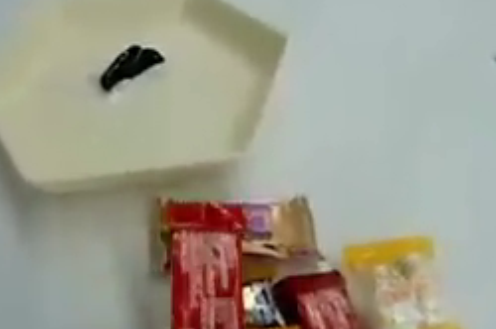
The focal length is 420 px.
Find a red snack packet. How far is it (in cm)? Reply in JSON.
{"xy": [207, 304], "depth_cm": 14.2}
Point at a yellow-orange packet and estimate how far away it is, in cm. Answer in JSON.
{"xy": [391, 278], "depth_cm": 18.3}
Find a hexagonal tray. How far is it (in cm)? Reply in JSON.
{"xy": [74, 135], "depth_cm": 25.5}
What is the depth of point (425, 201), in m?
0.234
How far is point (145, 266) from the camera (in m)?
0.206
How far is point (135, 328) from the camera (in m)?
0.184
